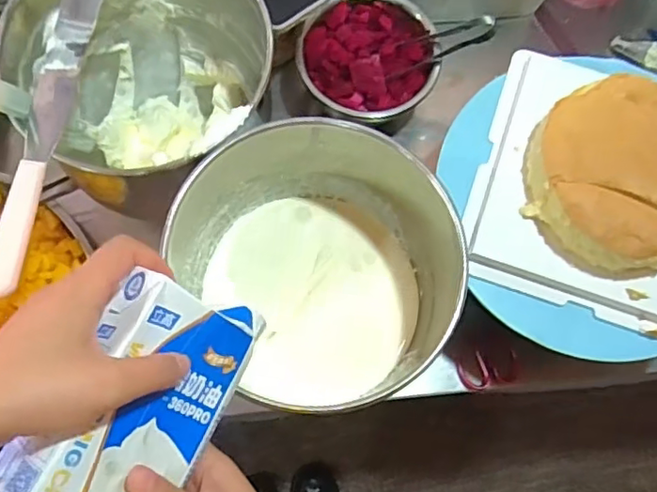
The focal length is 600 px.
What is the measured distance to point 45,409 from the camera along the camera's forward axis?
27.3 centimetres

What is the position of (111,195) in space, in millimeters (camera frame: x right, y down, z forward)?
(-215, -48, 586)

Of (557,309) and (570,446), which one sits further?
(570,446)

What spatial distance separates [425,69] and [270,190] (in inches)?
9.20

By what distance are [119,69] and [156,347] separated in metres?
0.44

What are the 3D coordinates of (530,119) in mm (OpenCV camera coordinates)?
(187, -115, 576)

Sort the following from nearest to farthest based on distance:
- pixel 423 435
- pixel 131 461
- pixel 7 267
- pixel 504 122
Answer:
pixel 131 461, pixel 7 267, pixel 504 122, pixel 423 435

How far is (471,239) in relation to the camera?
540 mm

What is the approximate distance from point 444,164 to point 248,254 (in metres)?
0.21

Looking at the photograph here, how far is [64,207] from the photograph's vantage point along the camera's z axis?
674mm

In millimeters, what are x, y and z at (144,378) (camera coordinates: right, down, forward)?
(-99, 72, 312)

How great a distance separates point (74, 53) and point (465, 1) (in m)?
0.46

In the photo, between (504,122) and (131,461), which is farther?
(504,122)

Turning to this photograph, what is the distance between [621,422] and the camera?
4.557ft

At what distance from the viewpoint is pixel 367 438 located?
4.323 feet

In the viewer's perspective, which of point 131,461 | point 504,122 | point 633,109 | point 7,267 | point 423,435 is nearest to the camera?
point 131,461

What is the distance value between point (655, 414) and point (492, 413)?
0.40 m

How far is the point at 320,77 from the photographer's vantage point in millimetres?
676

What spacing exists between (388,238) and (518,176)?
0.14 m

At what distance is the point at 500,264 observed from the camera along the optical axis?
534mm

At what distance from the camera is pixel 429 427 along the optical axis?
52.59 inches

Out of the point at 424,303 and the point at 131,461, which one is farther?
the point at 424,303

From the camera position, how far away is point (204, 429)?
1.199 ft
